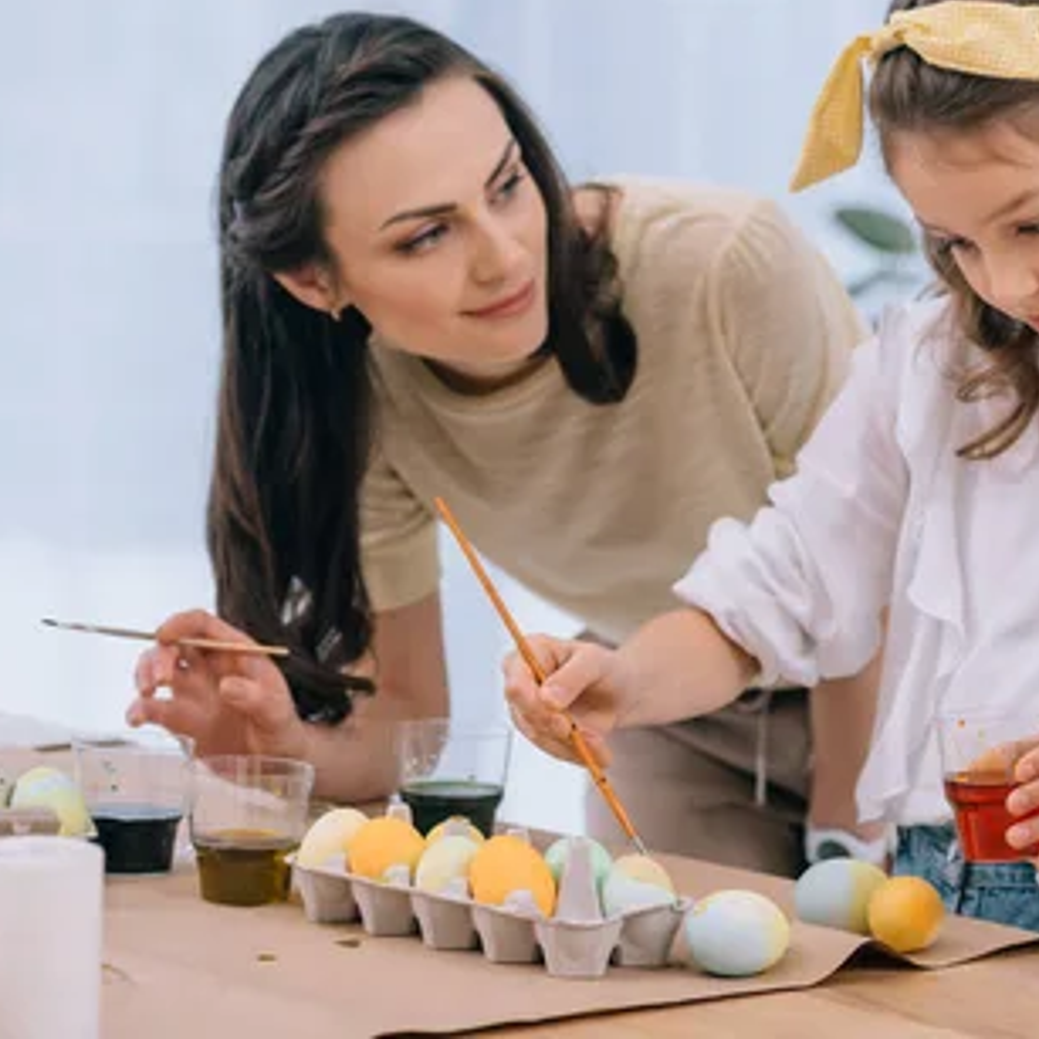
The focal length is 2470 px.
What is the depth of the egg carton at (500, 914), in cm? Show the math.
Opposite edges: (298, 892), (682, 916)
Physical span ≈ 24.9 cm
Apparent span = √((682 - 298)² + (916 - 892)²) = 385 px
Depth = focal length × physical span / apparent span = 2470 × 24.9 / 385 = 159.7 cm
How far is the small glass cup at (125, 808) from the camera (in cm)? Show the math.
Opposite edges: (132, 742), (132, 874)
Physical span ≈ 10.3 cm
Apparent span = 874 - 742 = 132 px
Depth = focal length × physical span / apparent span = 2470 × 10.3 / 132 = 192.7 cm
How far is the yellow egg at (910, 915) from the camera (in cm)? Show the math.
Opposite edges: (905, 876), (905, 955)
Physical span ≈ 5.3 cm
Apparent span = 955 - 876 = 79 px
Depth = focal length × physical span / apparent span = 2470 × 5.3 / 79 = 165.7 cm
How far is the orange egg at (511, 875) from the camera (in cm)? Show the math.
Opposite edges: (467, 881), (556, 881)
Physical span ≈ 5.7 cm
Apparent span = 556 - 467 = 89 px
Depth = focal length × physical span / apparent span = 2470 × 5.7 / 89 = 158.2 cm
